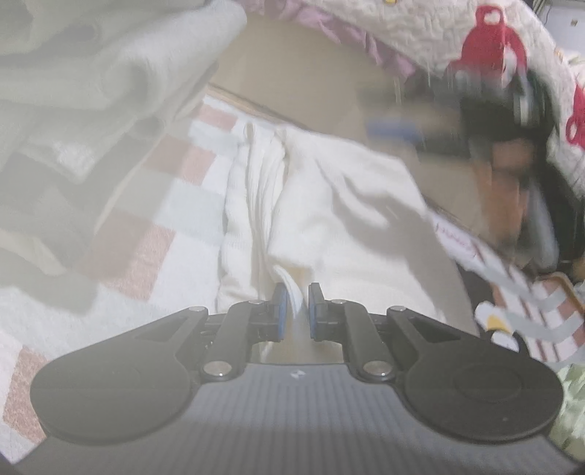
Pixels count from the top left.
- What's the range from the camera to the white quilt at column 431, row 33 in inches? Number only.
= 13.6
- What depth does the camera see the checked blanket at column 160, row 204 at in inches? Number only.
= 8.5
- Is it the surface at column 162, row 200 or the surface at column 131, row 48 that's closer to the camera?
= surface at column 131, row 48
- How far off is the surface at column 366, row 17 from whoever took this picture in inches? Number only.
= 13.3
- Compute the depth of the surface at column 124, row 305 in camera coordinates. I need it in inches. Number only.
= 5.8
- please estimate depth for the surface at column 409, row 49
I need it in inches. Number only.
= 14.7
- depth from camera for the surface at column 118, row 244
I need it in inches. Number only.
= 6.7
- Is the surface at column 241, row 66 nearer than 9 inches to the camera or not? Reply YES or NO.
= NO
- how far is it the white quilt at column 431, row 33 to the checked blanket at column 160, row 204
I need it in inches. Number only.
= 19.7
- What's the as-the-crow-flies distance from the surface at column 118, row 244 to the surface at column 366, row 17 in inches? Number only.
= 18.4
